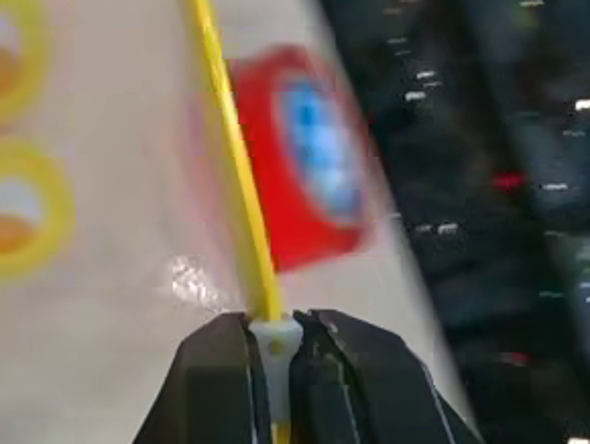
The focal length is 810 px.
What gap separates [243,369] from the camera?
0.079 metres

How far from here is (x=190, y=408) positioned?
0.237 ft

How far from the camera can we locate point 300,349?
0.089 metres

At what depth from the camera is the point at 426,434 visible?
0.071 meters

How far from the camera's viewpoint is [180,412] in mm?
72

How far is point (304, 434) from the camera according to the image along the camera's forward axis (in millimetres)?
77

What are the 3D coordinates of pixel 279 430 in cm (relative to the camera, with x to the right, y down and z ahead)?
(-0.2, 2.3, 8.7)

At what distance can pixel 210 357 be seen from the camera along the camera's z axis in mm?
82

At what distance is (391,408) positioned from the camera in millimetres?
73

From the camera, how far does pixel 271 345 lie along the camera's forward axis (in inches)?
3.54
